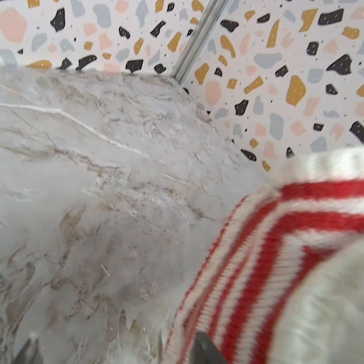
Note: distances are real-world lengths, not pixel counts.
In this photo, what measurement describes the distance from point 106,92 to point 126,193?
0.864 feet

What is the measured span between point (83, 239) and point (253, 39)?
2.134 feet

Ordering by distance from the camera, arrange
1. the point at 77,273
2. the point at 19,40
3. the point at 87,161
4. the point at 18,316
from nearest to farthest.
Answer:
the point at 18,316
the point at 77,273
the point at 87,161
the point at 19,40

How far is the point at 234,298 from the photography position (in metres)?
0.137

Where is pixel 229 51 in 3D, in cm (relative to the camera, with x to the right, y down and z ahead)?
(11.1, -31.5, 84.0)

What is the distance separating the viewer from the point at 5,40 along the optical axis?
1.681ft

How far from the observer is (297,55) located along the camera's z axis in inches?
29.99

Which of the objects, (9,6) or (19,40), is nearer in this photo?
(9,6)

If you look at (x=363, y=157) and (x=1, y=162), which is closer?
(x=363, y=157)

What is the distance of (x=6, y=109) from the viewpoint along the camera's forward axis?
44.4 cm

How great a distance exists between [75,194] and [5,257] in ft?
0.431

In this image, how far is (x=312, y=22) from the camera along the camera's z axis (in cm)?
73.8

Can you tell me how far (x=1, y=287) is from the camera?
28.5cm

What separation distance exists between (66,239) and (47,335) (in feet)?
0.355

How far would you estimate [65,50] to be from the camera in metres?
0.617

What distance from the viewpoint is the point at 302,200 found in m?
0.141

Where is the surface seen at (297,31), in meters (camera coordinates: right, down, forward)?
(0.244, -0.313, 0.755)
